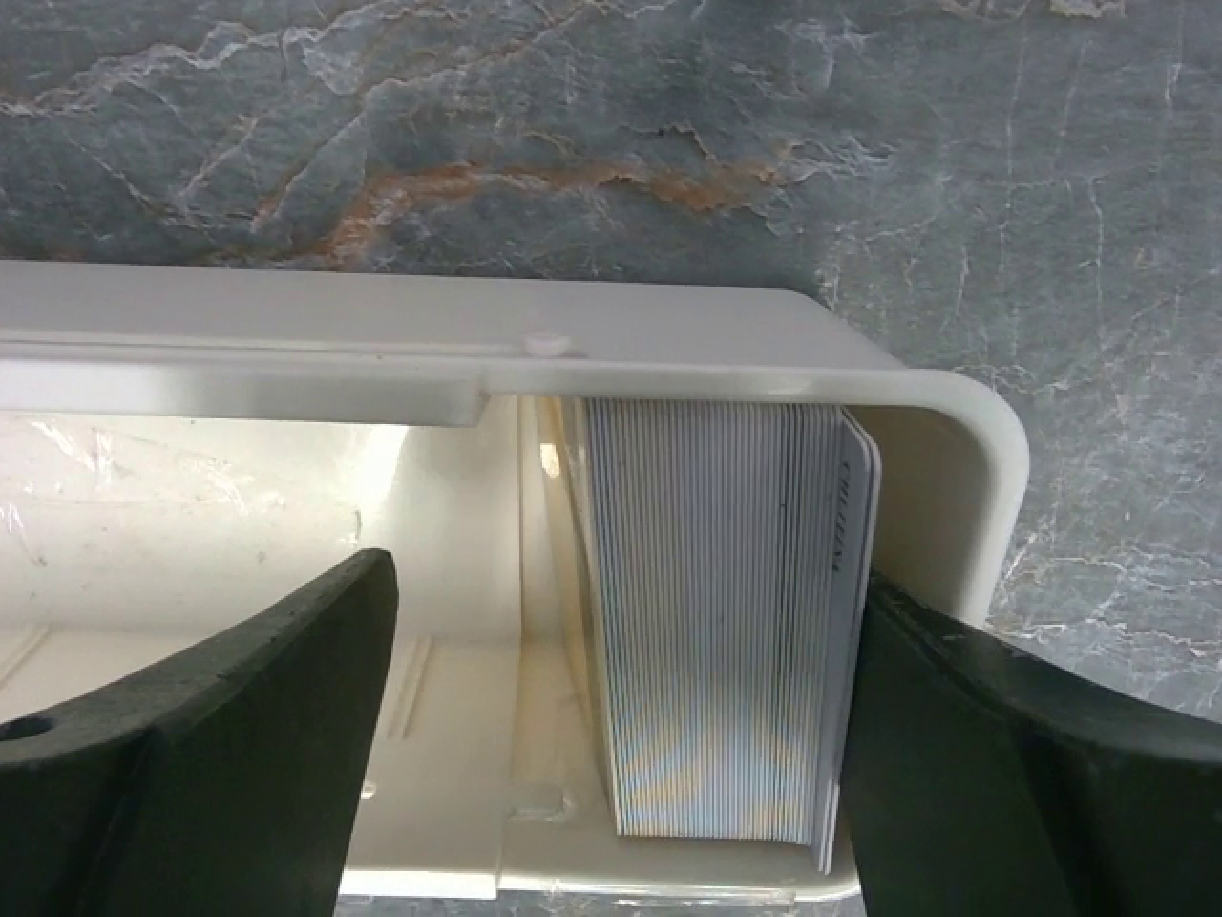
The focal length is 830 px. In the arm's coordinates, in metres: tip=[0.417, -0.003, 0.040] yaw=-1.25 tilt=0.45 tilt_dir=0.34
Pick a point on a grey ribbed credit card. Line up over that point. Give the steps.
Grey ribbed credit card: at (722, 488)
Spot straight below the gripper: (597, 564)
Offset right in the picture ~ 0.017 m
Offset up in the picture ~ 0.030 m
Picture right, in the arm's axes = (cos(yaw), sin(yaw)) = (cos(-1.25), sin(-1.25)) = (0.315, -0.949)
Picture up, in the arm's axes = (-sin(yaw), cos(yaw)) = (0.949, 0.315)
Move = offset right * picture right + offset up * picture up = 0.017 * (0.315, -0.949) + 0.030 * (0.949, 0.315) = (0.034, -0.007) m
New position = tip + move = (0.417, -0.003) + (0.034, -0.007) = (0.451, -0.010) m
Distance to move = sqrt(0.034**2 + (-0.007)**2) = 0.035 m
Lined up before the move (within 0.02 m)? 0.035 >= 0.02, so no
